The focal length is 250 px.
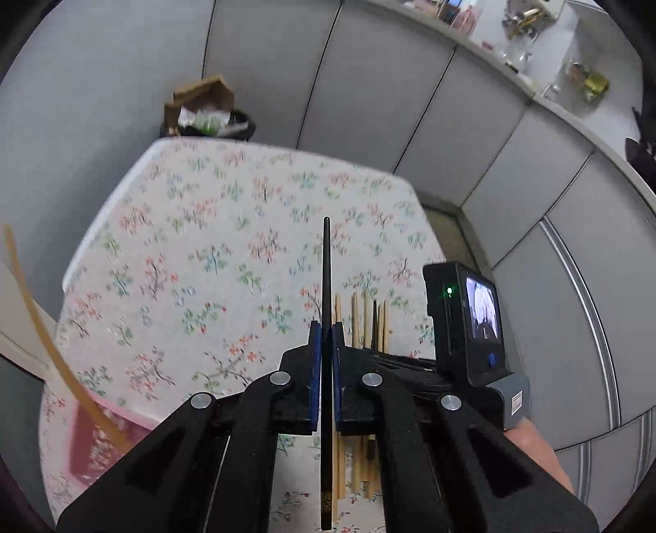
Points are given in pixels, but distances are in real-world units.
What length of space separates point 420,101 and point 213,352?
3.080 feet

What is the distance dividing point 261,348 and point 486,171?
114.6cm

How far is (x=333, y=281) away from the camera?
0.328 meters

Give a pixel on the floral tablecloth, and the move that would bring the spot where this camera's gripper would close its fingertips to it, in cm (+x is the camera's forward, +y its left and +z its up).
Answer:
(206, 245), offset (17.0, 15.8, 6.5)

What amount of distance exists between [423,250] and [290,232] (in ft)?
0.750

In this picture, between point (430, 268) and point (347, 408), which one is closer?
point (347, 408)

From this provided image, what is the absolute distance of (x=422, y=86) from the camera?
0.659 metres

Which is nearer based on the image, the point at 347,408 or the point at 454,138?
the point at 347,408

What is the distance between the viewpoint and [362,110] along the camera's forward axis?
0.752 m

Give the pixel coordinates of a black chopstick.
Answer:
(326,271)

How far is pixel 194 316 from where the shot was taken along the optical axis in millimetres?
245

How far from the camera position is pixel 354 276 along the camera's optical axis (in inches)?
13.50

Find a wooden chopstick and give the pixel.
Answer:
[42, 331]

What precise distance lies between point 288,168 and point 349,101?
502mm

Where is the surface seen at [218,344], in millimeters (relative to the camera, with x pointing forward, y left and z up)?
(238, 114, -79)

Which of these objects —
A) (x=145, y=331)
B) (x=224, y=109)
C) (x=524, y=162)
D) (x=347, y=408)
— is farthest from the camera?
(x=524, y=162)

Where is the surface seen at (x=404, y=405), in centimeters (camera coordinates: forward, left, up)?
(6.5, -2.3, -4.1)

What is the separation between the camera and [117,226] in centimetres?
26.0

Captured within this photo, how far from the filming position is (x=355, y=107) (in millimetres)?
746

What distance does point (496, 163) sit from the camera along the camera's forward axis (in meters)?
0.850
